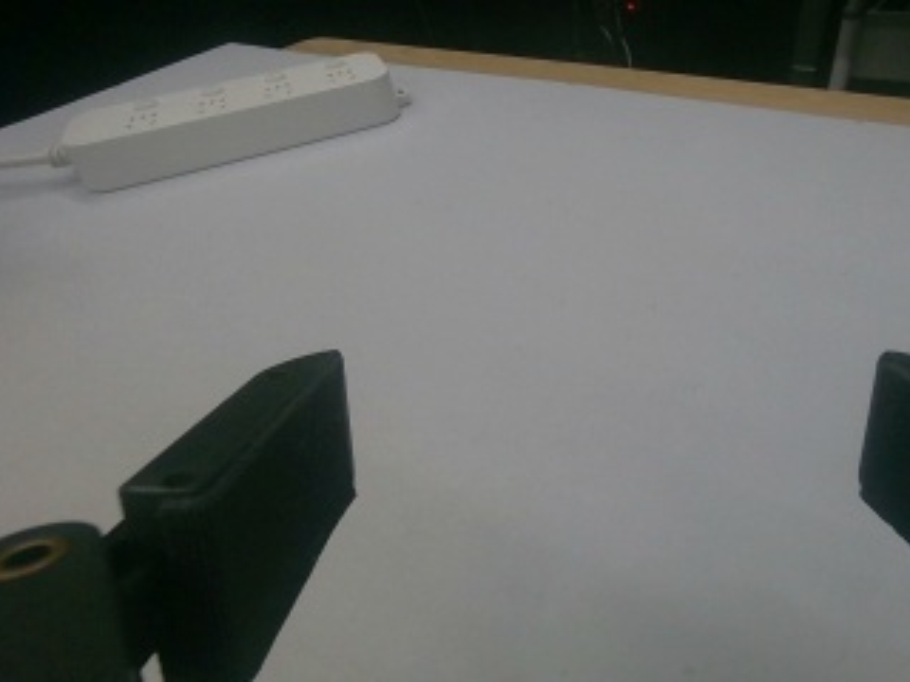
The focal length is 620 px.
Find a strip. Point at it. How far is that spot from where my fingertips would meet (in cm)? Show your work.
Where the fingertips would meet: at (584, 388), depth ≈ 11.2 cm
Strip: at (226, 115), depth ≈ 37.9 cm
Ahead = object depth − fingertip depth = 37.9 − 11.2 = 26.7 cm
Right of the fingertips ≈ -20.0 cm
Down from the fingertips ≈ -14.9 cm
Straight-line distance = √(ahead² + right² + down²) = √(26.7² + (-20.0)² + (-14.9)²) = 36.5 cm
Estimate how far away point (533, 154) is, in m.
0.36
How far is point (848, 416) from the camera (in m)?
0.20
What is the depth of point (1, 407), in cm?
23.8
